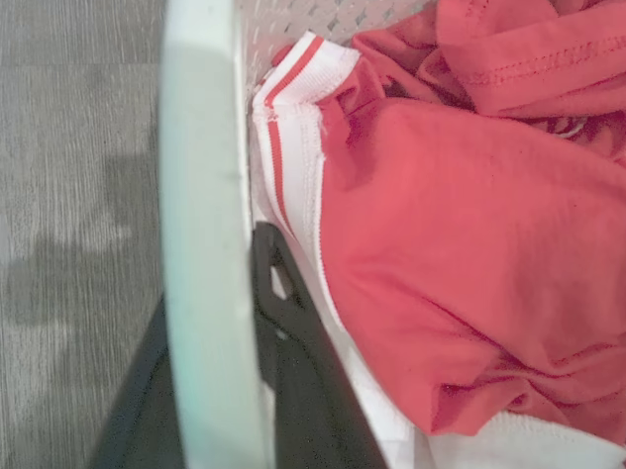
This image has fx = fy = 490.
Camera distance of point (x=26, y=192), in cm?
Roughly 31.9 centimetres.
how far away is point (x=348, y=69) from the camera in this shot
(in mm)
Roughly 169 millimetres.
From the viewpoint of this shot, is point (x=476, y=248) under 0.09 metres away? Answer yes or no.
No.
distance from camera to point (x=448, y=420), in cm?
Roughly 17.3 centimetres.
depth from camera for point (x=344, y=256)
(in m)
Roughly 0.150 metres.
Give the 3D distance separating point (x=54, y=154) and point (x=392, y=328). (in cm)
Roughly 27.7 centimetres.
